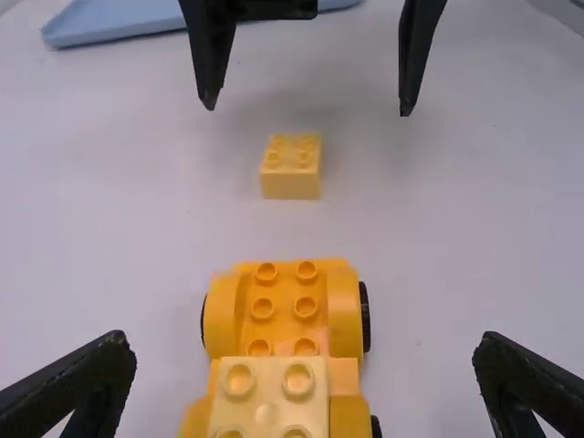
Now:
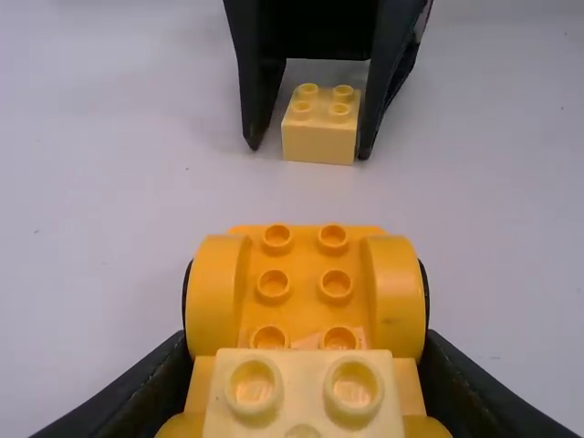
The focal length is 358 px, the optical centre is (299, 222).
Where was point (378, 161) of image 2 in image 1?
[341, 197]
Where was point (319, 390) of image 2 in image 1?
[279, 381]
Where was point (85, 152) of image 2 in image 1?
[108, 210]
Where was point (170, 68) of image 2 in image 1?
[168, 124]
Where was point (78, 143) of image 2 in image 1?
[102, 202]
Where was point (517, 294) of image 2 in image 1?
[442, 299]
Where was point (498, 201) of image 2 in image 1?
[435, 223]
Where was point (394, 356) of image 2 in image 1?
[337, 357]
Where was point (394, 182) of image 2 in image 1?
[353, 214]
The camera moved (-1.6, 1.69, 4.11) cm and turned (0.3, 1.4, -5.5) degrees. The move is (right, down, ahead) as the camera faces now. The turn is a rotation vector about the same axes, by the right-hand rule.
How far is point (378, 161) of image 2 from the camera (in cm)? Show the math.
In image 1: (341, 197)
Lens distortion: small
With the camera's turn undone = (341, 197) rotated by (-0.3, -1.4, 5.5) degrees = (334, 203)
Disparity in x = 334 − 378 = -44 px
Pixels from centre = 334 − 299 = 35 px
Depth = (focal length × move right − pixels from centre × move ahead) / disparity = (358 × (-1.6) − 35 × 4.11) / (-44) = (-572.8 − 143.85) / (-44) = -716.65 / (-44) = 16.3 cm
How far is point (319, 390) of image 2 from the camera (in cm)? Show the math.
In image 1: (279, 381)
Lens distortion: small
With the camera's turn undone = (279, 381) rotated by (-0.3, -1.4, 5.5) degrees = (255, 381)
Disparity in x = 255 − 319 = -64 px
Pixels from centre = 255 − 299 = -44 px
Depth = (focal length × move right − pixels from centre × move ahead) / disparity = (358 × (-1.6) − (-44) × 4.11) / (-64) = (-572.8 − (-180.84)) / (-64) = -391.96 / (-64) = 6.1 cm
